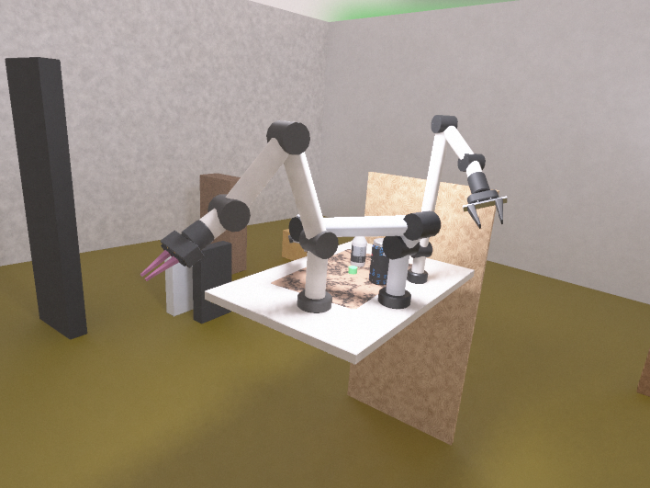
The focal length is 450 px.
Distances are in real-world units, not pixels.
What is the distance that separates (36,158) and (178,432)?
1681 mm

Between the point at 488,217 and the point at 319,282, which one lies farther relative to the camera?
the point at 488,217

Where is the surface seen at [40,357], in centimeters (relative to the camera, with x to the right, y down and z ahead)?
(-158.9, 63.3, 246.2)

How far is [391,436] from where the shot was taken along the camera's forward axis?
6.738 ft

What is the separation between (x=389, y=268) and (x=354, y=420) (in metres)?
1.129

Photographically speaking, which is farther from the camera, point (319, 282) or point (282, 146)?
point (319, 282)

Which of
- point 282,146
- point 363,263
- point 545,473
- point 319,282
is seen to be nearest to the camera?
point 282,146

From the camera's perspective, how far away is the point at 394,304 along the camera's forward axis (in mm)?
1310

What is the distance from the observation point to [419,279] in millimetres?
1522

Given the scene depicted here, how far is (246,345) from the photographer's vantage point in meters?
2.751

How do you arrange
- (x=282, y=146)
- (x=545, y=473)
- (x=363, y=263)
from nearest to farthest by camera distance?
(x=282, y=146)
(x=363, y=263)
(x=545, y=473)

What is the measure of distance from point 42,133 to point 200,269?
3.746 feet

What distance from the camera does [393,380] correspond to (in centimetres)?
214.3

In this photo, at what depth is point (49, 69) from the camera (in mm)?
2268

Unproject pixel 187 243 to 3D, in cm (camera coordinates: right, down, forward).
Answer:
(-31.2, -0.2, 101.2)

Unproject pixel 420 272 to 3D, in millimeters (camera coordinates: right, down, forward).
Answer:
(327, 98, 1532)

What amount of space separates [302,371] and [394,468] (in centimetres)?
80.0

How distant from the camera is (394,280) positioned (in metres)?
1.314

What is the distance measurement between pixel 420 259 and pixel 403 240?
279 mm

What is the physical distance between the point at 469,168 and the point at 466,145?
77 mm

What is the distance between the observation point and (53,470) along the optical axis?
67.51 inches

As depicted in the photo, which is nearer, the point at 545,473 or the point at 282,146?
the point at 282,146

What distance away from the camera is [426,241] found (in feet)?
4.918
